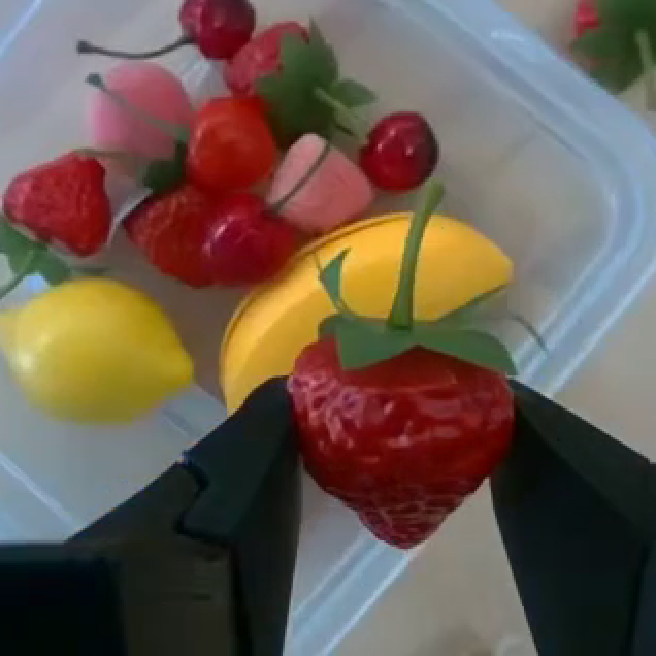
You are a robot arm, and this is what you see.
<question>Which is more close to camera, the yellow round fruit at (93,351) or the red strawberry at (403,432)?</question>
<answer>Going with the red strawberry.</answer>
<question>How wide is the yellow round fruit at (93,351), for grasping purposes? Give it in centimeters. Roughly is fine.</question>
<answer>5 cm</answer>
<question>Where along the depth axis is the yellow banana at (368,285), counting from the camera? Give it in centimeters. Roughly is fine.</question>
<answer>Roughly 18 cm from the viewpoint.</answer>
